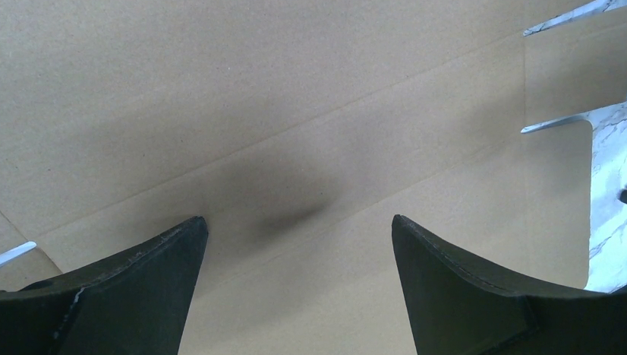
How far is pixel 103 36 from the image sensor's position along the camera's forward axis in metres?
0.115

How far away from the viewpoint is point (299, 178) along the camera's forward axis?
160 millimetres

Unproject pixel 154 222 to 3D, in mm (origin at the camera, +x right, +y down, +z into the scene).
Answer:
(-69, 20, 143)

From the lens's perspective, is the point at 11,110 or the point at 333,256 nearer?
the point at 11,110

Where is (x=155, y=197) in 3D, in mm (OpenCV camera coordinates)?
(-67, 8, 139)

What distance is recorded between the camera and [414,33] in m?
0.157

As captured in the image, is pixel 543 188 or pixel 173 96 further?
pixel 543 188

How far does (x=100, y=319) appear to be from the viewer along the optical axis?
2.91 inches

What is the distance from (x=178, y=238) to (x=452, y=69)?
0.154 meters

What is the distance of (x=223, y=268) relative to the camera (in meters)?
0.162

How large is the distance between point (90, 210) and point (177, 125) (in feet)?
0.162

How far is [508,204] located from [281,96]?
17.6 centimetres

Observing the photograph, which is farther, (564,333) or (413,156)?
(413,156)

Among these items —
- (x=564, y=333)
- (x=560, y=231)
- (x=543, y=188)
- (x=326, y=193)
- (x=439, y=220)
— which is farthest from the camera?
(x=560, y=231)

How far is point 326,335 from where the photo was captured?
0.664ft

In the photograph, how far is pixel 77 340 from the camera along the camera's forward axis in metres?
0.067

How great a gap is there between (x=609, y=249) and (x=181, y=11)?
0.386 m

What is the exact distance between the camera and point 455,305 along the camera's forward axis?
0.276ft

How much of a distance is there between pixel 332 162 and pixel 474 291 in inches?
3.92

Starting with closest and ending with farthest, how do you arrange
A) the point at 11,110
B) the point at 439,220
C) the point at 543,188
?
1. the point at 11,110
2. the point at 439,220
3. the point at 543,188

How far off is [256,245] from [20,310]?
0.371 feet

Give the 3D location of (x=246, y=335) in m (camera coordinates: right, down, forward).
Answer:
(-0.037, 0.088, 0.181)

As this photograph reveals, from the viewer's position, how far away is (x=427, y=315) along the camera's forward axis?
0.104 meters
